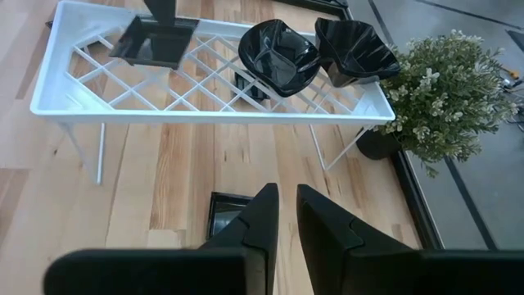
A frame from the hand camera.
- does the gripper need to shift left to line up with the long white lattice-patterned tray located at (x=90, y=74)
True or false?
- true
- Estimate the distance between the camera and the long white lattice-patterned tray. In meters, please.
- about 0.24m
